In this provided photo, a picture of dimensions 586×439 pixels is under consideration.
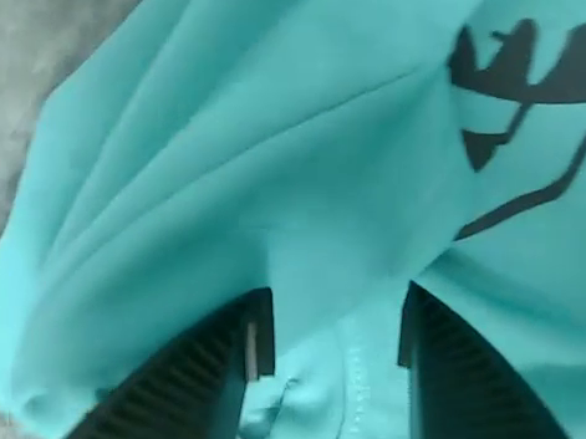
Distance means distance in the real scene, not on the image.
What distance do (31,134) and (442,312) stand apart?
116 mm

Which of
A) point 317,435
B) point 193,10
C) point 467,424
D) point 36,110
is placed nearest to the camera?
point 467,424

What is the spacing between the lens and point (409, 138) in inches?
5.06

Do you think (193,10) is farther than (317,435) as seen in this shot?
No

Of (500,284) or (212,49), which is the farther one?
(500,284)

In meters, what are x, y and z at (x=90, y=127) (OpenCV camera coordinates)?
(-0.049, -0.022, 0.137)

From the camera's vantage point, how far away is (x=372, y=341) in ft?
0.516

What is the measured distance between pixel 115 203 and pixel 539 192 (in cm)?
10.8

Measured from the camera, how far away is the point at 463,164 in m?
0.137

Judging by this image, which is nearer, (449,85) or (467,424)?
(467,424)

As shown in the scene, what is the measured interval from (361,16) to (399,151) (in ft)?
0.102

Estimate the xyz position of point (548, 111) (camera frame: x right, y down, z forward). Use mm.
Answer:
(64, -27, 140)

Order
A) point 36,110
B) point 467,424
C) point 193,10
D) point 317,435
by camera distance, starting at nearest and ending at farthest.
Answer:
point 467,424
point 193,10
point 36,110
point 317,435

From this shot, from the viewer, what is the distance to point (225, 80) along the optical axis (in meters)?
0.128

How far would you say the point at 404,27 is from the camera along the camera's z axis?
12.2cm

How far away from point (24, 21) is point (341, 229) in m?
0.096

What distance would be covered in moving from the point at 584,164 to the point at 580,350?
5.3 centimetres

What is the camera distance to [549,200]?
0.148 m

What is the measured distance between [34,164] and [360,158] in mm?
83

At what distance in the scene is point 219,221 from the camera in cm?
13.2

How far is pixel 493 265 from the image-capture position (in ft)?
0.508

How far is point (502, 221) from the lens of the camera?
0.151 metres

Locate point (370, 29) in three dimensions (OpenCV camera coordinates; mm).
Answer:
(17, -42, 122)
